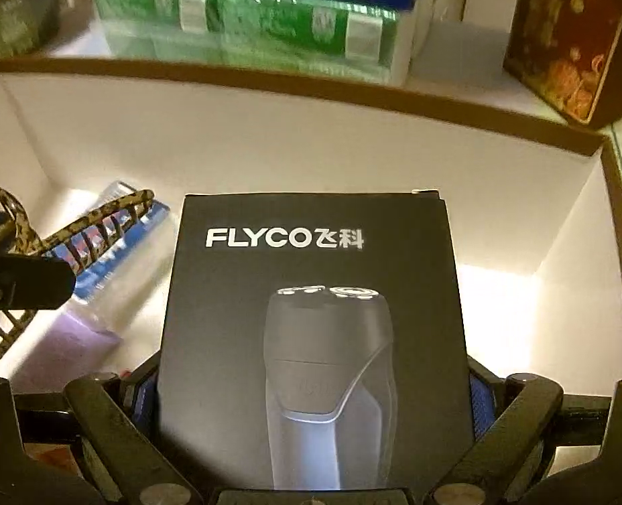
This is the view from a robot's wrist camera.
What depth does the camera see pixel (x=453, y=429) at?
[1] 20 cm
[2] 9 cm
[2] 9 cm
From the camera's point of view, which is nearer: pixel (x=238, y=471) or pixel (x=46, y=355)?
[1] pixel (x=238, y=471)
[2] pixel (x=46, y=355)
[1] pixel (x=238, y=471)
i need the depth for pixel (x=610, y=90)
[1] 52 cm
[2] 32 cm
[2] 32 cm
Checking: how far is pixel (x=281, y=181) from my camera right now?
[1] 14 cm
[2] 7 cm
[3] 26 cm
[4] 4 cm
[3] 26 cm
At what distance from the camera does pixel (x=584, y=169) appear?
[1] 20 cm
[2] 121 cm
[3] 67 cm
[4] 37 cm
[1] 20 cm
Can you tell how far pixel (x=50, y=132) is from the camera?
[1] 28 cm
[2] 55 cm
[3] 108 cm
[1] 28 cm
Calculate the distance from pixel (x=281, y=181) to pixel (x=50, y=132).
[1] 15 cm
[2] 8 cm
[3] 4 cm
[1] 15 cm
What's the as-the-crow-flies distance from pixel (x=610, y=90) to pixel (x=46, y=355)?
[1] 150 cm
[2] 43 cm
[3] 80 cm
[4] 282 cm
[2] 43 cm
